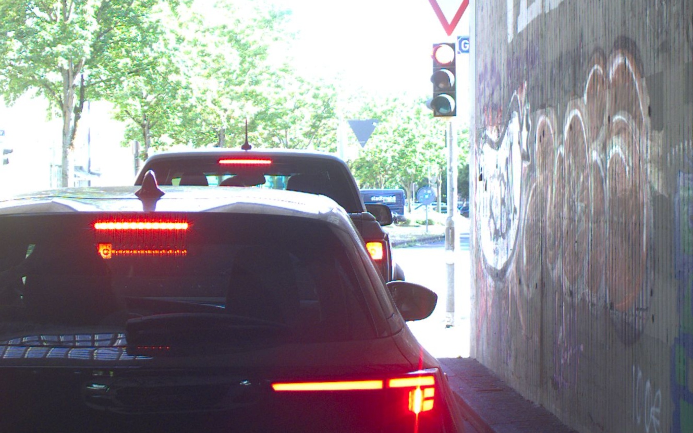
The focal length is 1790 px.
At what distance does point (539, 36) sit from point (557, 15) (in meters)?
0.88

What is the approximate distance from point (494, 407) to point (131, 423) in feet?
27.3

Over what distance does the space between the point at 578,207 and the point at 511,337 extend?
324 centimetres

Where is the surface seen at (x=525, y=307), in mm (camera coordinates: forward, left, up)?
(13424, -1346, -679)

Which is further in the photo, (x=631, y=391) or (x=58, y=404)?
(x=631, y=391)

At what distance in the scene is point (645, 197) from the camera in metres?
9.16

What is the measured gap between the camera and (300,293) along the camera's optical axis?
4705 mm

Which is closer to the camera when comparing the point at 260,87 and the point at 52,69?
the point at 52,69

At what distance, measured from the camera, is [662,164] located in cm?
869

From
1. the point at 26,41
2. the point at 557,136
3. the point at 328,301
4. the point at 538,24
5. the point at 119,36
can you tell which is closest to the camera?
the point at 328,301

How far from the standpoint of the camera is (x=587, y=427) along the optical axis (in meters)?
10.8

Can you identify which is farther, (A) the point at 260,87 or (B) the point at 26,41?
(A) the point at 260,87

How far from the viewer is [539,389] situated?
12.7m

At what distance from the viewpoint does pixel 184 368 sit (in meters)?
4.38

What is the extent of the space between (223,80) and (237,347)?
61.3m

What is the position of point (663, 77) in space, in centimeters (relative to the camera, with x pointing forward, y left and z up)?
(871, -154, 67)

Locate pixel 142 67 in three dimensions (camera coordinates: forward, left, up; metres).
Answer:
(59.98, 6.86, 4.97)

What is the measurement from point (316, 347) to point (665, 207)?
4383mm

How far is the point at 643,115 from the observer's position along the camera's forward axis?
9.08 meters

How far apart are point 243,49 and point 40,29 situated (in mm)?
12917

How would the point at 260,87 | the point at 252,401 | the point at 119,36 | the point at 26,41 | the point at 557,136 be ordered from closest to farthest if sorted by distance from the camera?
1. the point at 252,401
2. the point at 557,136
3. the point at 26,41
4. the point at 119,36
5. the point at 260,87

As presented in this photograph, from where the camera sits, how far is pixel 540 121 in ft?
41.7

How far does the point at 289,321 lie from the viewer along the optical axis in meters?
4.54
